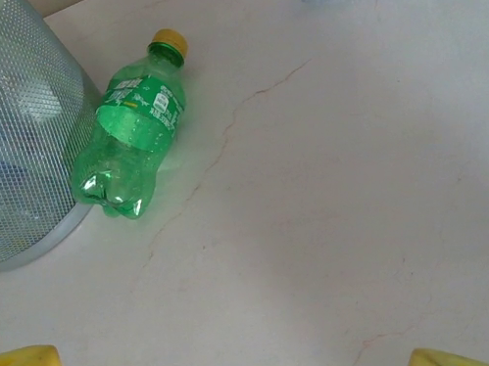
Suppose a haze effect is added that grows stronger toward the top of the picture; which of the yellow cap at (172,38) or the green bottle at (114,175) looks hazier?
The yellow cap.

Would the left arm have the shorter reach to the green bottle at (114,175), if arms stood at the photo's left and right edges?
Yes.

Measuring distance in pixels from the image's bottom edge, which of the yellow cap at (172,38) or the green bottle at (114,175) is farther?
The yellow cap.

